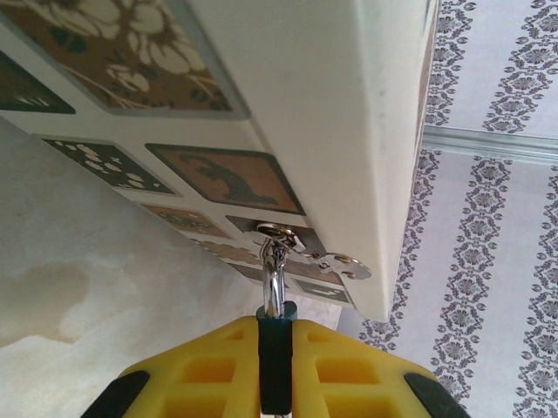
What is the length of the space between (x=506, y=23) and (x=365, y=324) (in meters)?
0.546

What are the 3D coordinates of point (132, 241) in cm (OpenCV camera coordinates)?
(-5.6, 1.2, 13.6)

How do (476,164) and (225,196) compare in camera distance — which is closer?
(225,196)

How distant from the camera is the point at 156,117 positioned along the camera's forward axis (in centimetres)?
6.0

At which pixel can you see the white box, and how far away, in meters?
(331, 104), 0.045 meters

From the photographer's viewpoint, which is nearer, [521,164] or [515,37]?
[515,37]

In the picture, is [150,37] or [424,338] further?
[424,338]

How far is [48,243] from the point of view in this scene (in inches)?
4.13

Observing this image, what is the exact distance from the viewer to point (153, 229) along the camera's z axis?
146 millimetres

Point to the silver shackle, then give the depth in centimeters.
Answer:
(275, 277), 9.2 centimeters

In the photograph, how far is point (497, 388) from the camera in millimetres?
581

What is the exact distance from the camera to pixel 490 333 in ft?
2.003

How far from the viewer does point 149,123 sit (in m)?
0.063

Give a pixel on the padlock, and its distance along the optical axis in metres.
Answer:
(276,367), 0.084 metres

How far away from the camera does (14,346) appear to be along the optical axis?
10.2 cm

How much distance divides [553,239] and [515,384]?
0.270 meters

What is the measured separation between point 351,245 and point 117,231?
3.50 inches

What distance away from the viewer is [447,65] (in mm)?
572

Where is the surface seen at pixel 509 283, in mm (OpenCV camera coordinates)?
(437, 132, 627)

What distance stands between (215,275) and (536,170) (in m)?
0.739
